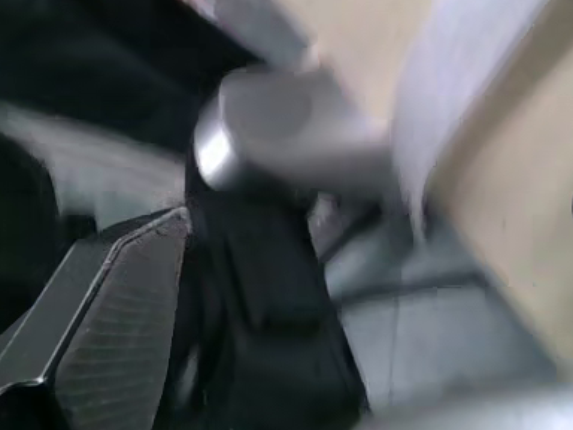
Measured from the camera, the point at (x=305, y=268) is 34.6 cm away.
The point at (x=285, y=351) lies at roughly 30.0 cm from the camera.
Of the point at (x=552, y=103) and the point at (x=203, y=224), the lower depth value goes to the point at (x=552, y=103).
The depth of the point at (x=297, y=342) is 30.6 cm.
The z-distance from the camera to the point at (x=169, y=315) is 9.6 cm.
The depth at the point at (x=169, y=318) is 9.6 cm.
As the crow flies, the point at (x=305, y=268) to the point at (x=169, y=315) is 25.2 cm.
